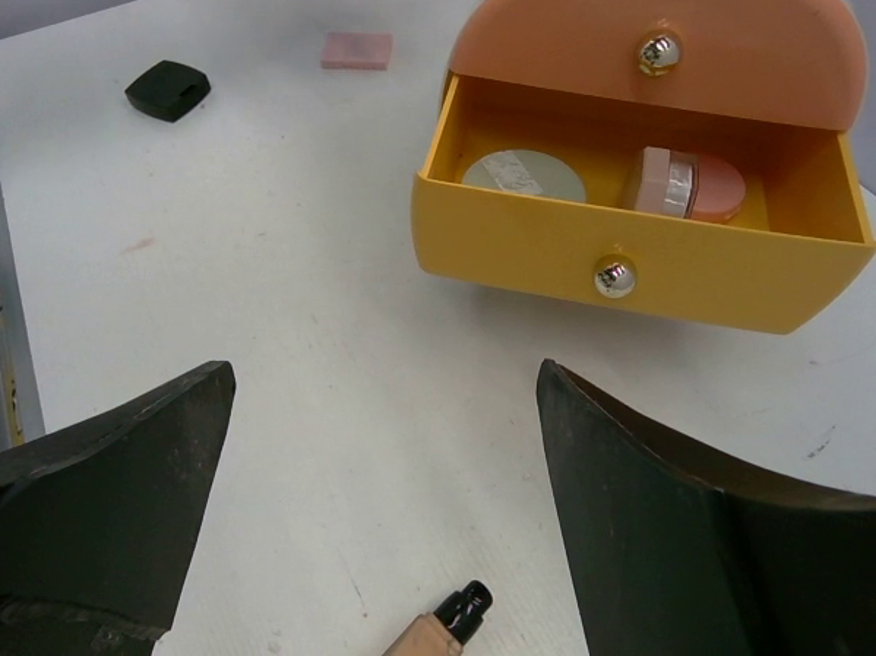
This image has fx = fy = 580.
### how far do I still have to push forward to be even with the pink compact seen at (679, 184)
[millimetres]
162 mm

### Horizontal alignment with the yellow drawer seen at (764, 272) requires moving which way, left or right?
Right

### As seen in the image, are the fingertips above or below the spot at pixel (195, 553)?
Above

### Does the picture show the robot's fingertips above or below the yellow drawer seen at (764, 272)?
Below

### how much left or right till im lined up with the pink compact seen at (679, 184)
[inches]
5.8 in to the right

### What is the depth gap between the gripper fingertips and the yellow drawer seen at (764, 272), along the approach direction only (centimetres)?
11.6 cm

